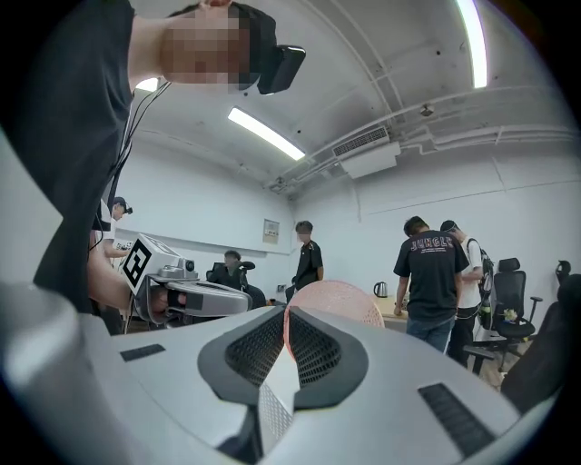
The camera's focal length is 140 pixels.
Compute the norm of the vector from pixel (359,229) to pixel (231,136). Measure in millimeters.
2935 millimeters
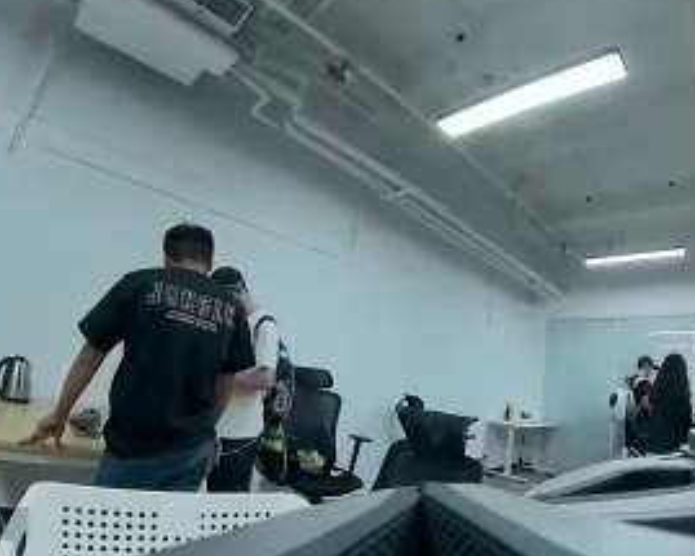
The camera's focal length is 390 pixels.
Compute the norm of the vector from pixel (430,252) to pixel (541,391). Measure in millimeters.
3107 millimeters
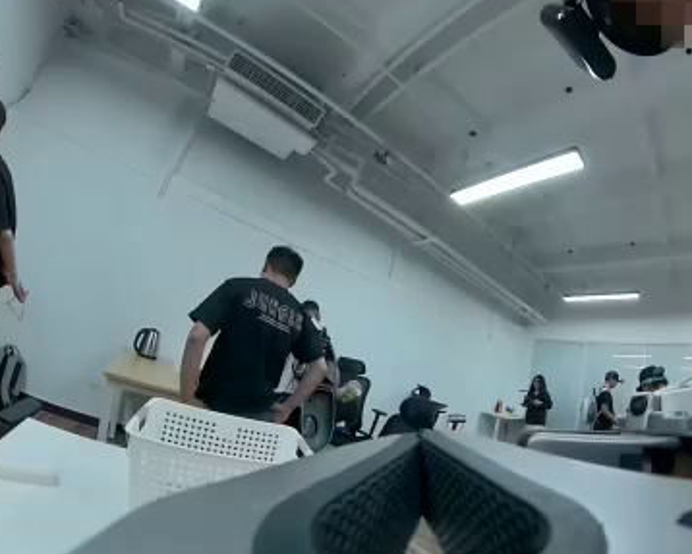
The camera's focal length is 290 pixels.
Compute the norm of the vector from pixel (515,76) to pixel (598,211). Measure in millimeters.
2371 millimeters
